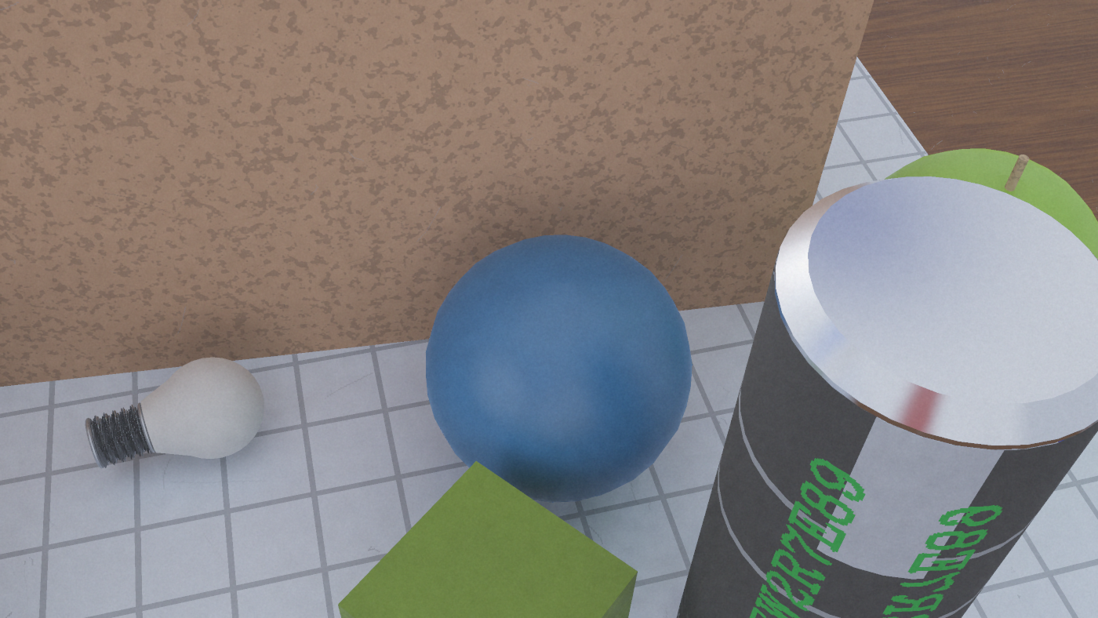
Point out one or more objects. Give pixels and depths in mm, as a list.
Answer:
- ball (559, 367): 241 mm

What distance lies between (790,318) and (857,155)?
0.242 metres

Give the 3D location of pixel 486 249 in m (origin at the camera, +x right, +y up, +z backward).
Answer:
(-0.017, 0.016, -0.297)

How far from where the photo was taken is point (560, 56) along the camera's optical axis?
25.3cm

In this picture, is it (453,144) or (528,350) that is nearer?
(528,350)

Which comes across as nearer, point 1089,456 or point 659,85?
point 659,85

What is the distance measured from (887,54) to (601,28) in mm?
1715

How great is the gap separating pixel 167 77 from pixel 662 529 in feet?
0.534

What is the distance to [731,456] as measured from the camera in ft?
0.638

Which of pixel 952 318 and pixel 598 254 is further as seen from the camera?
pixel 598 254

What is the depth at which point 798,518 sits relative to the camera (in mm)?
176

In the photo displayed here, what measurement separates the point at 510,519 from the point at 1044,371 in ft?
0.392

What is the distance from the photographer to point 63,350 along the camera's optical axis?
0.298 metres

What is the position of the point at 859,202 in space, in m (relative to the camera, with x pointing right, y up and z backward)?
(0.049, 0.017, -0.170)

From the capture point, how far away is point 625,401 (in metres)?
0.245

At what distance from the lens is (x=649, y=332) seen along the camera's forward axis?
25.0 cm

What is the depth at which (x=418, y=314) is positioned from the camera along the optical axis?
0.313 metres

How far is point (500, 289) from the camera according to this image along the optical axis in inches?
9.86
